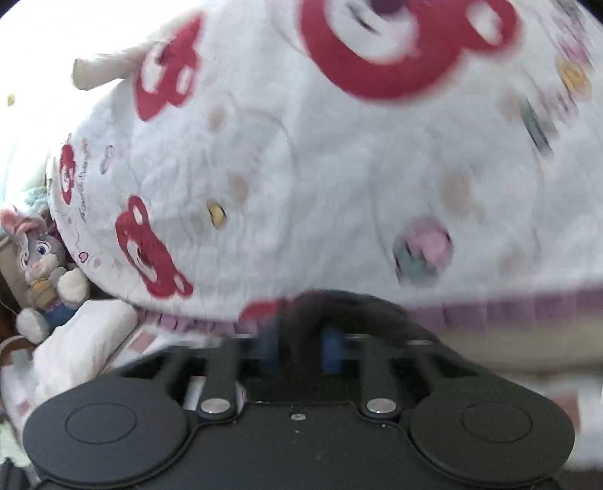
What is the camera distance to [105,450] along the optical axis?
0.114 feet

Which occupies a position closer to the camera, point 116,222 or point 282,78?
point 282,78

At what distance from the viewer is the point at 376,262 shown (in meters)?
0.32

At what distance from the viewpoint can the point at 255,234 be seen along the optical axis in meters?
0.38

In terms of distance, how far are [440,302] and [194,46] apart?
0.47 m

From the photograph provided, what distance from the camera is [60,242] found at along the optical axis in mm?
723

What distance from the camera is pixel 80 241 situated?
67.9 cm

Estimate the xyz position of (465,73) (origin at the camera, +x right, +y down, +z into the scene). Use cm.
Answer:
(15.4, -17.1, 17.9)

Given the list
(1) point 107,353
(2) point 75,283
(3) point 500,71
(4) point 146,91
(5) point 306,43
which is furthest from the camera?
(2) point 75,283

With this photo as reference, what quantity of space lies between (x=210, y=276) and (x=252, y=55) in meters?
0.35

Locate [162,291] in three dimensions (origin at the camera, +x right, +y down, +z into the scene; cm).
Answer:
(-30.5, 7.0, 58.6)

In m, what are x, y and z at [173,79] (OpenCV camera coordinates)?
(-0.185, -0.272, 0.330)

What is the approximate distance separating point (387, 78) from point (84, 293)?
90.9 centimetres

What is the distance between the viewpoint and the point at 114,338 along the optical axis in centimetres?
54.8

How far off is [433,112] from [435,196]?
83 millimetres

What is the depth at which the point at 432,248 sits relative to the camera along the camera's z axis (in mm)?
277

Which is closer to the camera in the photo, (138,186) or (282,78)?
(282,78)

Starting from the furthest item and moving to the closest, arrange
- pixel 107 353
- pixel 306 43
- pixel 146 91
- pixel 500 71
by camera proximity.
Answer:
pixel 107 353, pixel 146 91, pixel 306 43, pixel 500 71

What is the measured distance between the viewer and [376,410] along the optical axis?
0.06 metres

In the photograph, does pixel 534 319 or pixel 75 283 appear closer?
pixel 534 319

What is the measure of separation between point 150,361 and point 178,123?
1.253ft

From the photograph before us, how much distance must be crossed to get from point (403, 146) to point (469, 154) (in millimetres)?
66

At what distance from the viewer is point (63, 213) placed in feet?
2.30
